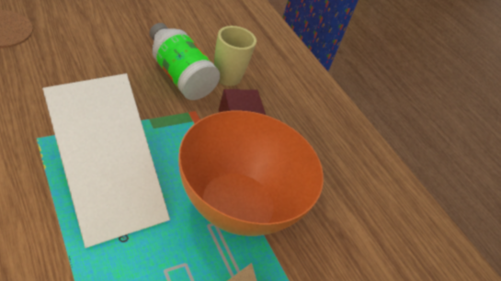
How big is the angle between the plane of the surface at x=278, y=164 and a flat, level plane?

Approximately 58 degrees

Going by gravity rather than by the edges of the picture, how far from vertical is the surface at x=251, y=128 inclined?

Approximately 19 degrees

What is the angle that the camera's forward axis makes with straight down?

Approximately 46 degrees

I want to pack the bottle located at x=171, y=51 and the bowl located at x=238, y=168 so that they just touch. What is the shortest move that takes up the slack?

Approximately 0.109 m

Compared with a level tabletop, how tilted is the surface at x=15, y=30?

Approximately 0 degrees

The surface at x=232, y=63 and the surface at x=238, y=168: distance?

Approximately 0.176 m

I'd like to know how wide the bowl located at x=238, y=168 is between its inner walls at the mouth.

Approximately 0.163 m

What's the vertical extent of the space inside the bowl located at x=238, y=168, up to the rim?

Approximately 0.074 m

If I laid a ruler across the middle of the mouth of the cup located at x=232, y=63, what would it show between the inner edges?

Approximately 0.050 m

